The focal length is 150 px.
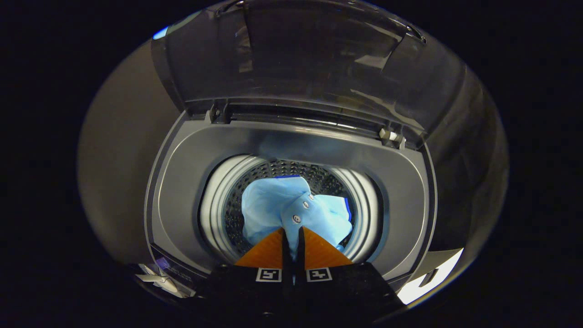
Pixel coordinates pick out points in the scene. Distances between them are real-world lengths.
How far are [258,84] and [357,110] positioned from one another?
5.08 inches

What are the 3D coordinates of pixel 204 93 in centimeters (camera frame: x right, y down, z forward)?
(-13.5, -12.5, 15.9)

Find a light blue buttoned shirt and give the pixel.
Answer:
(282, 207)

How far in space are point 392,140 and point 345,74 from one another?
0.113 m

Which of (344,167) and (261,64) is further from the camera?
(344,167)

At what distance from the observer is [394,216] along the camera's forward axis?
0.525 ft

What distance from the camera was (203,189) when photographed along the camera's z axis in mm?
196

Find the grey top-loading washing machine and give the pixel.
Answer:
[182, 182]

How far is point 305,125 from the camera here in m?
0.174

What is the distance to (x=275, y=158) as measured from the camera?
21.7cm

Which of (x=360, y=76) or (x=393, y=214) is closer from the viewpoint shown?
(x=360, y=76)

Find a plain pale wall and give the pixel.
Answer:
[118,150]

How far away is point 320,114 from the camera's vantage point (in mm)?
180

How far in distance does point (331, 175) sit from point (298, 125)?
0.096 m

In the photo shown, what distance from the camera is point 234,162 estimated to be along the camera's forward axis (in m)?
0.216

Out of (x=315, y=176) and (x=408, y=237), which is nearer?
(x=408, y=237)

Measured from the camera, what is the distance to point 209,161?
0.200 meters

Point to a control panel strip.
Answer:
(176, 271)

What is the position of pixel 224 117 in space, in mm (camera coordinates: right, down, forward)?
(-100, -79, 178)

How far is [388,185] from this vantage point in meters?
0.192

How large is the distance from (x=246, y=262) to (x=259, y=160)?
169mm
